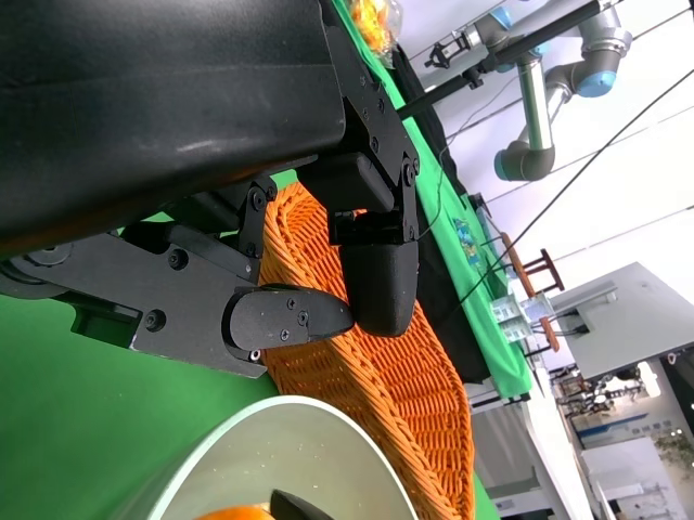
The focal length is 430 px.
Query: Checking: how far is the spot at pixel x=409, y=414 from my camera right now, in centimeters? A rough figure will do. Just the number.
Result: 44
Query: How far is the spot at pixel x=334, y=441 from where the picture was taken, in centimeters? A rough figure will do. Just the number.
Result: 23
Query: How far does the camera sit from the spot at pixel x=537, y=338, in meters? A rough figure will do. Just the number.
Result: 1.09
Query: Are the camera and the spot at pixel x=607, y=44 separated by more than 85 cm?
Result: yes
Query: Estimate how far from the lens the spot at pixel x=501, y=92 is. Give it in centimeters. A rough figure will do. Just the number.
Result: 164
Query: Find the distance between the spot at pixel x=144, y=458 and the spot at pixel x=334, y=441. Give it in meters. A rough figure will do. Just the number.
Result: 0.10
